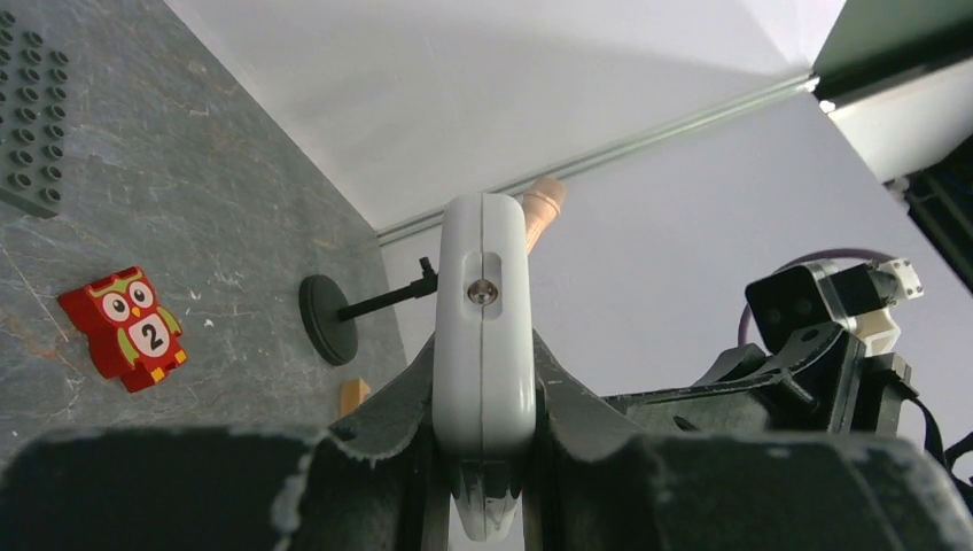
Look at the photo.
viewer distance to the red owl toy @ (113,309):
28.7 centimetres
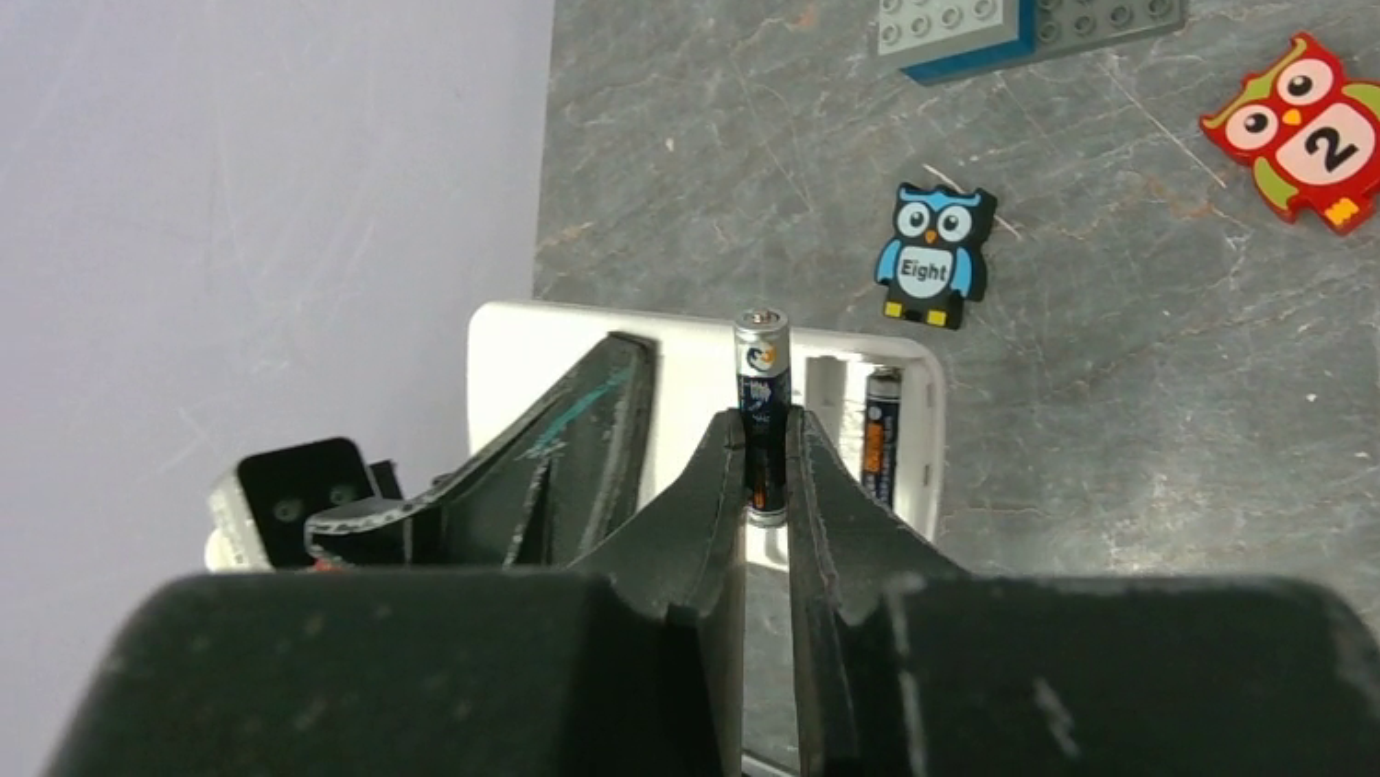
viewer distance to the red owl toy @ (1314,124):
29.9 centimetres
